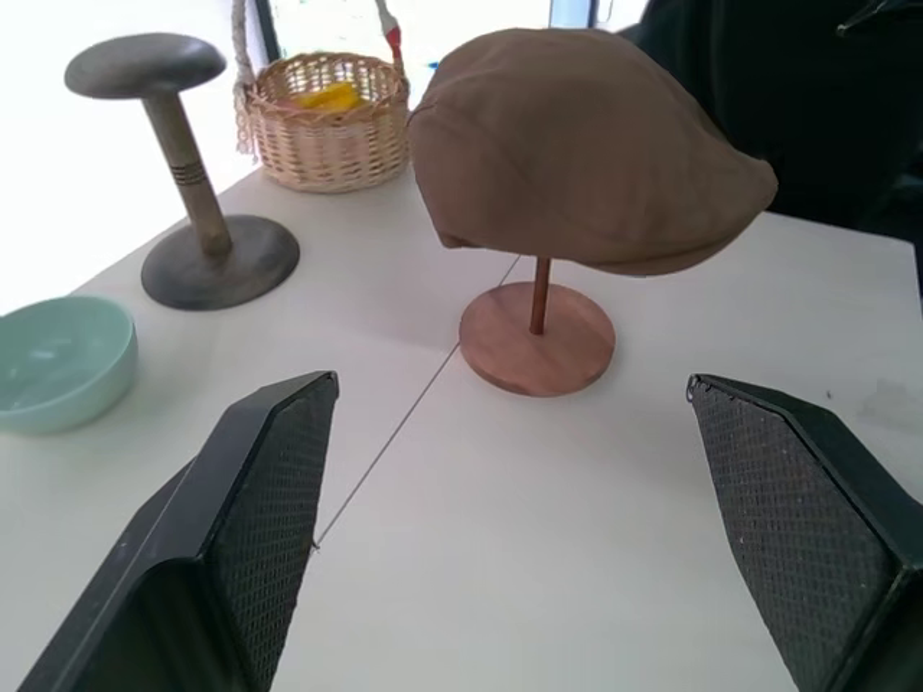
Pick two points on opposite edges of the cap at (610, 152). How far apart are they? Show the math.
True span ≈ 20.4 cm
Edges: (410, 121), (774, 178)
Apparent span = √((774 − 410)² + (178 − 121)²) = 368 px
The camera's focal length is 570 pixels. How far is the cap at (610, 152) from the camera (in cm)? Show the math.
Depth = focal length × true span / apparent span = 570 × 20.4 / 368 = 31.6 cm
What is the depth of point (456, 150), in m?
0.319
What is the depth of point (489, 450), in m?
0.417
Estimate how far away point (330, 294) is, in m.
0.542
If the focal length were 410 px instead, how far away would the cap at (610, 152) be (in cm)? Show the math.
Depth = focal length × true span / apparent span = 410 × 20.4 / 368 = 22.7 cm
